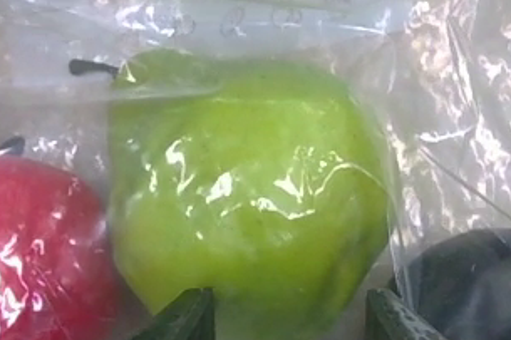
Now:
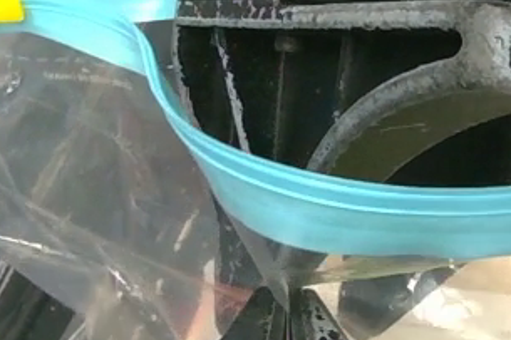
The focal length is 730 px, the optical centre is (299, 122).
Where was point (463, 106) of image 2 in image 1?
moved
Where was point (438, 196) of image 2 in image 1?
out of view
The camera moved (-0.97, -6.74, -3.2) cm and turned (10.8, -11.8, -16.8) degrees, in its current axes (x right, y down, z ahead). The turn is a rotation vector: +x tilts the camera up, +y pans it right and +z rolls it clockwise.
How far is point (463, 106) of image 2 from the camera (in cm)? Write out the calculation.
In image 1: it moved, so can't triangulate
Estimated depth ≈ 10.1 cm
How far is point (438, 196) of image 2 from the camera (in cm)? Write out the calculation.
In image 1: out of view, so can't triangulate
Estimated depth ≈ 10.8 cm
